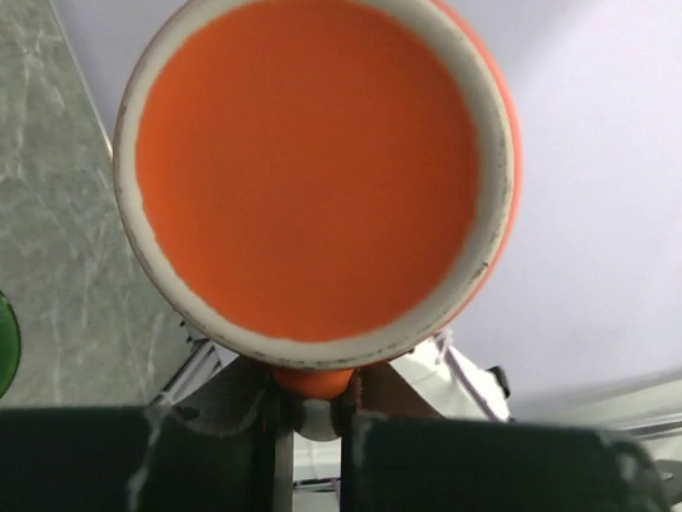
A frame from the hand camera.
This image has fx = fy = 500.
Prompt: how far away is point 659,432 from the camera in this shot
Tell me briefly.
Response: The distance between the lens and point 659,432 is 30.2 in.

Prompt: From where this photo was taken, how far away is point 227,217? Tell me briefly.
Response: The camera depth at point 227,217 is 2.9 in.

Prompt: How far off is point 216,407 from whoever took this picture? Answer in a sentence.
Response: From where the picture was taken, point 216,407 is about 3.1 in away.

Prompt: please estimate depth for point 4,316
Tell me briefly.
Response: In camera coordinates, point 4,316 has a depth of 13.8 in.

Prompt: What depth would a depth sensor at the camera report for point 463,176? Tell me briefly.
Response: By my estimate, point 463,176 is 2.7 in from the camera.

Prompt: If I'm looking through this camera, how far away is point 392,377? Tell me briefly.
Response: The distance between the lens and point 392,377 is 3.7 in.

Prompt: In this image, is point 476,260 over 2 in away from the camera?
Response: Yes

